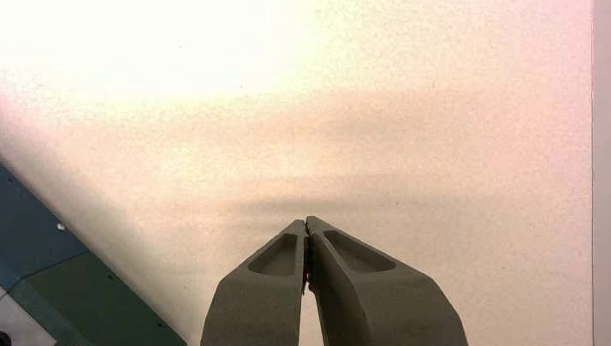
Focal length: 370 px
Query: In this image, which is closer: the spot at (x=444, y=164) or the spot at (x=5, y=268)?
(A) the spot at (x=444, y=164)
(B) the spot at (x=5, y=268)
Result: (B) the spot at (x=5, y=268)
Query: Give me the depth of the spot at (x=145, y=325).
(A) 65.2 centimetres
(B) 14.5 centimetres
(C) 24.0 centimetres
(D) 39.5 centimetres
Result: (C) 24.0 centimetres
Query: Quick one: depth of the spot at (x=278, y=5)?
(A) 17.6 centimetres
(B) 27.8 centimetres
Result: (B) 27.8 centimetres
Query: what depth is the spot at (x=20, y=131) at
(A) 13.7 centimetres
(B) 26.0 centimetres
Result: (B) 26.0 centimetres
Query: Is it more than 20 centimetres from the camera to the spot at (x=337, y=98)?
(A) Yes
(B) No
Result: (A) Yes
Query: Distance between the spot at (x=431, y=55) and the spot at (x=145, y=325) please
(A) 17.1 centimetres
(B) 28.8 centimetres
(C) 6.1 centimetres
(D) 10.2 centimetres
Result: (B) 28.8 centimetres
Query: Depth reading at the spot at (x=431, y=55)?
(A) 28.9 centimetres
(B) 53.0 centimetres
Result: (A) 28.9 centimetres
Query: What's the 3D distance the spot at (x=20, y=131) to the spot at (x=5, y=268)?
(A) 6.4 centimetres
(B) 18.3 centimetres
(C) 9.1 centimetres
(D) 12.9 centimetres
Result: (D) 12.9 centimetres
